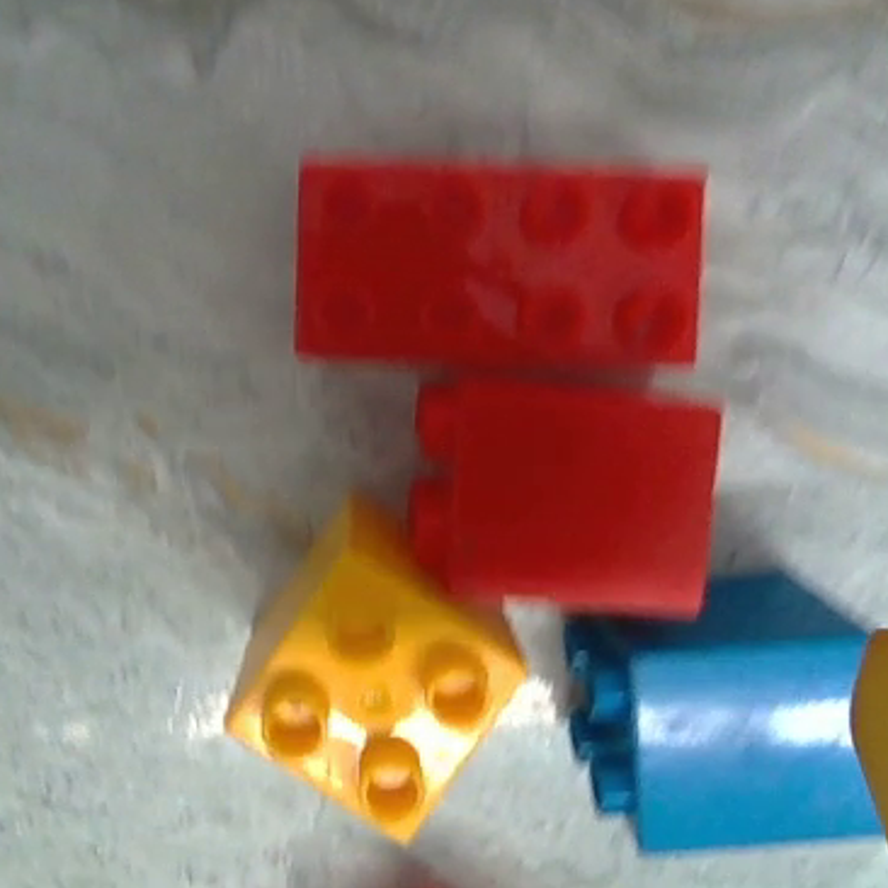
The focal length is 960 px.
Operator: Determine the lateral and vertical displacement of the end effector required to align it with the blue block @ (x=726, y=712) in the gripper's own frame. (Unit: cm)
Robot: 5.1 cm to the right; 4.0 cm down
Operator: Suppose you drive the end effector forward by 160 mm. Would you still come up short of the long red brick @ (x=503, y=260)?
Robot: No
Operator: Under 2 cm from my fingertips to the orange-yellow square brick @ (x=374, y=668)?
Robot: No
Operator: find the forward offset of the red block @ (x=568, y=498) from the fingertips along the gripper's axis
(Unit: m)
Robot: 0.045 m
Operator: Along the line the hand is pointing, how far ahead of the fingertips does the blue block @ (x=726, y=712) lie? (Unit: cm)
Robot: 3.4 cm
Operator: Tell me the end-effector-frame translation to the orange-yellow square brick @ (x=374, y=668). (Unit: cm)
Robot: 0.1 cm to the left; 2.5 cm down; 2.7 cm forward
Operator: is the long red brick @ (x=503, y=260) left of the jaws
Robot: No
